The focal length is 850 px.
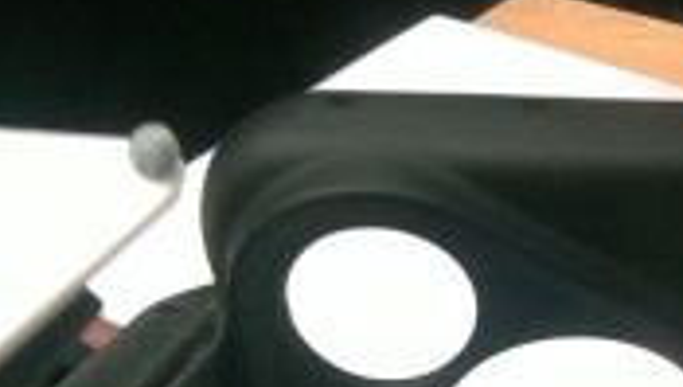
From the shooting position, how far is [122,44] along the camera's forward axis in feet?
3.621

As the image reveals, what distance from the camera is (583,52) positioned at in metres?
0.561

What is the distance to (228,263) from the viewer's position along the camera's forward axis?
0.272 feet

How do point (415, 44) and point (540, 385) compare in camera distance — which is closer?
point (540, 385)

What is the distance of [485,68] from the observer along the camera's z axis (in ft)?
1.785

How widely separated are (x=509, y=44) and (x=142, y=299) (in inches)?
11.17

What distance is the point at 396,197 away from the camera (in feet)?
0.250

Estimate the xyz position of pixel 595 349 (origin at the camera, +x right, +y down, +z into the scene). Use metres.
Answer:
(0.104, 0.064, 0.334)

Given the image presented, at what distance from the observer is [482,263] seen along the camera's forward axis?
0.251ft

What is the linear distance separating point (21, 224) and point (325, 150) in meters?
0.048

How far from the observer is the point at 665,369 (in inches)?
12.47

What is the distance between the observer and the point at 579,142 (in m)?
0.073

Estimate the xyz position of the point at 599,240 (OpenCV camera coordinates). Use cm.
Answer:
(2.3, 0.4, 7.4)

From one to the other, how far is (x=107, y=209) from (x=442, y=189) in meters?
0.054

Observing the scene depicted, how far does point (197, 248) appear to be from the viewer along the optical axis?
464 mm

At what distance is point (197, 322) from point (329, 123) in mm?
25

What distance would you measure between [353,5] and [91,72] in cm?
48.2

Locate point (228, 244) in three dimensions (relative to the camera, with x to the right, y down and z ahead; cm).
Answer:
(-1.0, 0.5, 8.2)
